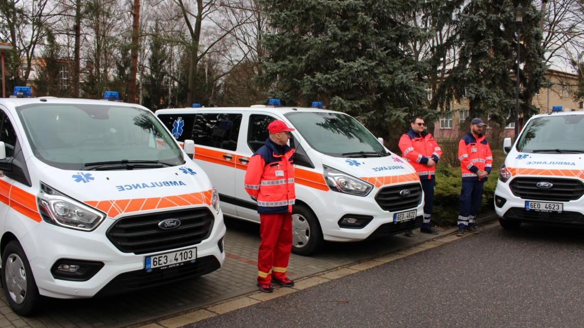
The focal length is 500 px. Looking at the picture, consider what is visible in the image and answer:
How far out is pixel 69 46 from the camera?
23.7 m

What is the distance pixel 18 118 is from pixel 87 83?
21.2 metres

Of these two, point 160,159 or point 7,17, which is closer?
point 160,159

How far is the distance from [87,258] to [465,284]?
3861 millimetres

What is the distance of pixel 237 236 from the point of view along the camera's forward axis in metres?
7.80

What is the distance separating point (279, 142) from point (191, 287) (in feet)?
6.07

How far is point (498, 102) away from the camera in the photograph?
1989cm

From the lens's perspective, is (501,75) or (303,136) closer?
(303,136)

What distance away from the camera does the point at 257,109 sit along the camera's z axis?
24.5ft

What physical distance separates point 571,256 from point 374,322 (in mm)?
3637

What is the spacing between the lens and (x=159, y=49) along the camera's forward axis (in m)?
21.4

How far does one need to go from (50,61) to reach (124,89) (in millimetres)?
5103

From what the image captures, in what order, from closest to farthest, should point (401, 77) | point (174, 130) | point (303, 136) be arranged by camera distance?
point (303, 136) < point (174, 130) < point (401, 77)

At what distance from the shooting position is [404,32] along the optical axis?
14.8 m

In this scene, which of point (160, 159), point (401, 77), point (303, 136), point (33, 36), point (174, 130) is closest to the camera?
point (160, 159)

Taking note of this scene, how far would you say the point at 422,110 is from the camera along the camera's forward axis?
15208 mm

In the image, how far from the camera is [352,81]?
1435cm

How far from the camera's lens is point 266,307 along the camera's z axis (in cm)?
488

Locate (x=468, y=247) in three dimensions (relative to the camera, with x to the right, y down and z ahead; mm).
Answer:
(2560, 1209, 7245)

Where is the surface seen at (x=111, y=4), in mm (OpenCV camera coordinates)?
(-8650, -7603, 24070)

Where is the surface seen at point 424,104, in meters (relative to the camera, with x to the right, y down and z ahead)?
(4.23, -1.87, 15.89)

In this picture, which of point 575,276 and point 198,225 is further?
point 575,276

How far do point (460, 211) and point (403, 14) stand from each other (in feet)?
29.4
